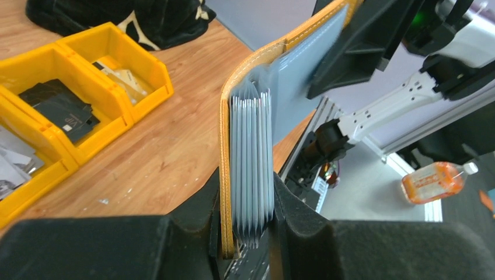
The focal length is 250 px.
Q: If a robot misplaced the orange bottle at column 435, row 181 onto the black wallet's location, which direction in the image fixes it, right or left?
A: Right
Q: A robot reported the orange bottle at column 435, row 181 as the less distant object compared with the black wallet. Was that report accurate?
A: No
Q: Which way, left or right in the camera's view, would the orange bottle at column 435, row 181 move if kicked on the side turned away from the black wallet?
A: Left
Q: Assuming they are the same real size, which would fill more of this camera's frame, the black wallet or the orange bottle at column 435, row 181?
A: The black wallet
